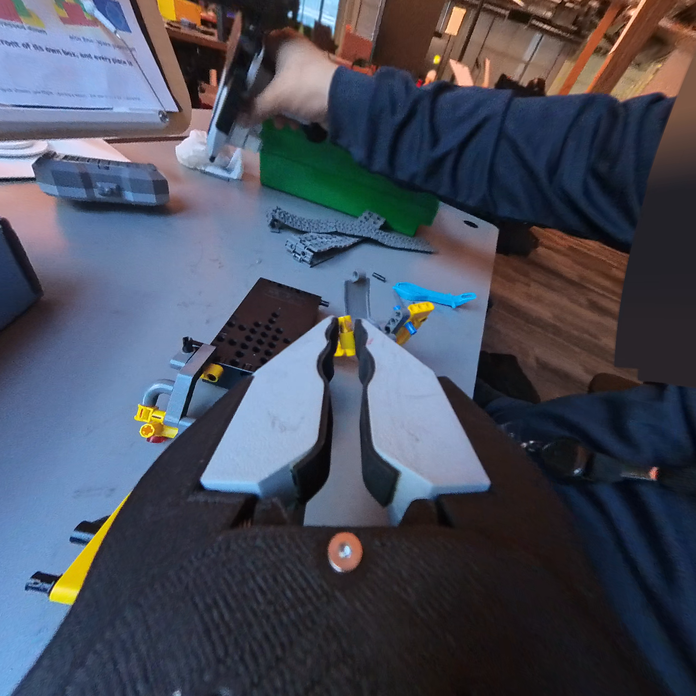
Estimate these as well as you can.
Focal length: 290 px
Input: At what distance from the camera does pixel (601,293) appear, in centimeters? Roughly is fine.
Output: Somewhere near 261 cm.
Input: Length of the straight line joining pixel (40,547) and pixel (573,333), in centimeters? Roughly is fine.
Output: 242 cm
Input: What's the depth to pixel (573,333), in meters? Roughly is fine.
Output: Roughly 1.92 m from the viewpoint.
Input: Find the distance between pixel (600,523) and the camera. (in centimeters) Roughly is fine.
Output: The depth is 20 cm.
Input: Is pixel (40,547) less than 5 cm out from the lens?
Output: No.
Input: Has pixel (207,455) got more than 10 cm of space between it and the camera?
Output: No.
